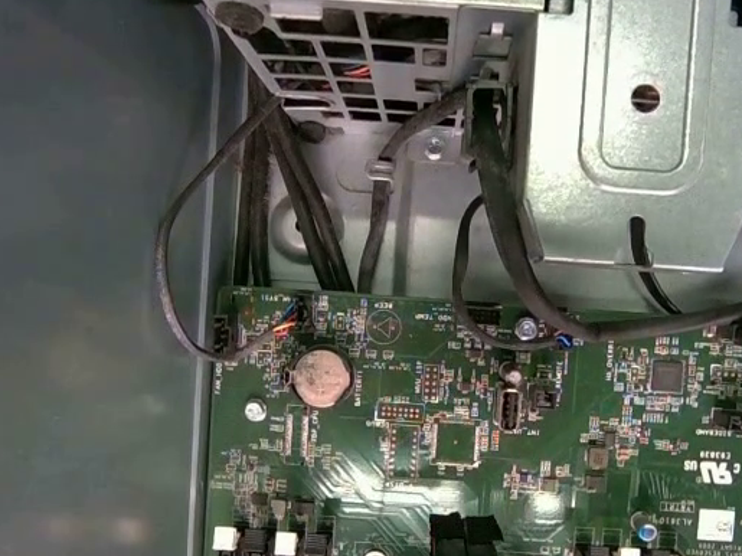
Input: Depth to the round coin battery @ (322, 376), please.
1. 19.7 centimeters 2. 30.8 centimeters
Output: 1. 19.7 centimeters
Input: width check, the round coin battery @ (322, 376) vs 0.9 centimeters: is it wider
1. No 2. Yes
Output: 2. Yes
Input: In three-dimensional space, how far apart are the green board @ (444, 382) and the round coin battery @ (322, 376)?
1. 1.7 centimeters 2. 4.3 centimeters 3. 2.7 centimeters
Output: 2. 4.3 centimeters
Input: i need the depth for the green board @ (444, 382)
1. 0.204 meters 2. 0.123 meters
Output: 1. 0.204 meters
